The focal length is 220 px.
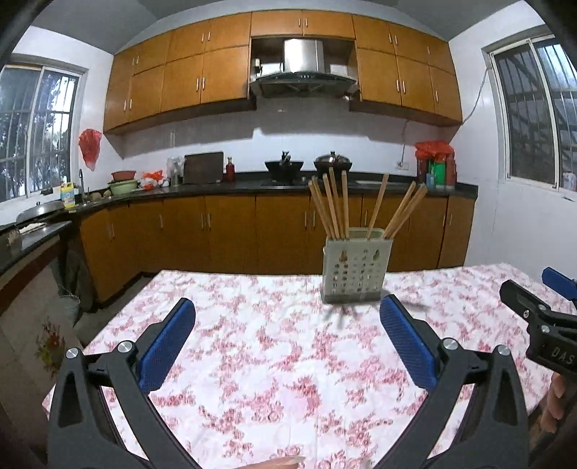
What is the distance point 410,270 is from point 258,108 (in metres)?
2.025

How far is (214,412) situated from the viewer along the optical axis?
0.199 meters

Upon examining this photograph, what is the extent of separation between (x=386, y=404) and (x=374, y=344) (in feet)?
0.403

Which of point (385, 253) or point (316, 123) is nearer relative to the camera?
point (385, 253)

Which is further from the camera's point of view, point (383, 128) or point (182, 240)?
point (383, 128)

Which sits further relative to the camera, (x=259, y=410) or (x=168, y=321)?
(x=259, y=410)

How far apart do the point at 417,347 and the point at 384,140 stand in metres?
2.289

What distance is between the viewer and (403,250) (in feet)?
5.371

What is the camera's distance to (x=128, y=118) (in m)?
1.530

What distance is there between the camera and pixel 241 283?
1.732 feet

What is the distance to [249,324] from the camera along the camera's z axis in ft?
1.247

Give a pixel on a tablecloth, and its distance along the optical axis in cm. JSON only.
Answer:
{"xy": [274, 361], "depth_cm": 29.7}

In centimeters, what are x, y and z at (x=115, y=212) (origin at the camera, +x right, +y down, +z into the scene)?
(-139.6, -17.5, 140.2)

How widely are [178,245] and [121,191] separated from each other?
97.1 cm

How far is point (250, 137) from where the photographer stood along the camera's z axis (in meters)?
1.956

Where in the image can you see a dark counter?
(216, 186)

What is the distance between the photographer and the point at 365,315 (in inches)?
15.72

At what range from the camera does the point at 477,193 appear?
146.2cm

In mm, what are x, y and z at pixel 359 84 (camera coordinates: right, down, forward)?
(593, -1235, 1467)
